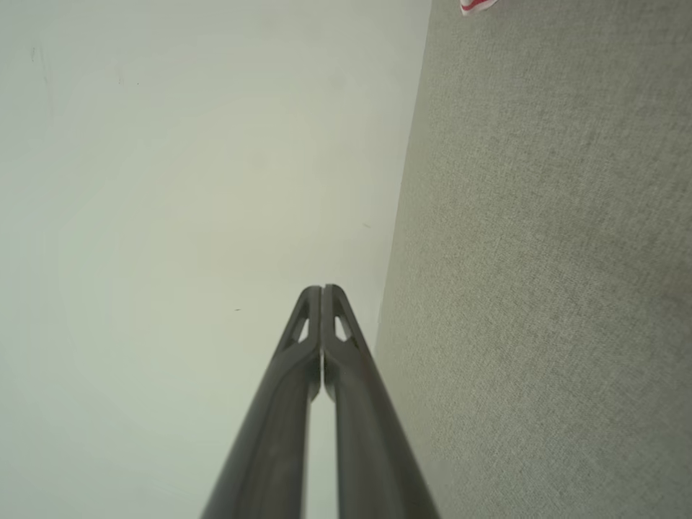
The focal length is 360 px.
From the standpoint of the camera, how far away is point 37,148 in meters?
0.526

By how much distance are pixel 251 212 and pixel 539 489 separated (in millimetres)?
535

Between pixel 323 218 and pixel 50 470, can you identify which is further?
pixel 50 470

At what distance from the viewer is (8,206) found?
559 millimetres

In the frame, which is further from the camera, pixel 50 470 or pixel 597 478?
pixel 50 470

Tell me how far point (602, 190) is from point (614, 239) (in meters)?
0.022

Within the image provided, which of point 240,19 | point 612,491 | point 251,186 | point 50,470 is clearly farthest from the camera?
point 50,470

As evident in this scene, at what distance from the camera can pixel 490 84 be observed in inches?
9.66

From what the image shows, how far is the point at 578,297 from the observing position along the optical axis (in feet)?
0.548

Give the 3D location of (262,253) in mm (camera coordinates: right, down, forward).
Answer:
(-153, -11, 644)

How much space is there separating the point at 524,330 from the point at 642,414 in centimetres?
6.9

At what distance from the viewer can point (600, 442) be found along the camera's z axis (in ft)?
0.510

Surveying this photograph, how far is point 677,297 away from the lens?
126 millimetres

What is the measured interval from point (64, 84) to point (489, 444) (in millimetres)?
684

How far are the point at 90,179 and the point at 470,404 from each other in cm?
63.4

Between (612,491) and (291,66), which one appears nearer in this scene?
(612,491)

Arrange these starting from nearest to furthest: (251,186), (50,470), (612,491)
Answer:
(612,491) → (251,186) → (50,470)

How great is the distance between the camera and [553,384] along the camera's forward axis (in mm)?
182

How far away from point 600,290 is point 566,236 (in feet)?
0.100

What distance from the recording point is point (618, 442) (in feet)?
0.484

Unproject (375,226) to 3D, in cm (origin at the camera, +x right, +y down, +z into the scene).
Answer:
(5.2, -5.8, 63.6)

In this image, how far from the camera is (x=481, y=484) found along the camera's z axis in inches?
9.57

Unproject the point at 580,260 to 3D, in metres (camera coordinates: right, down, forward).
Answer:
(0.108, 0.001, 0.166)
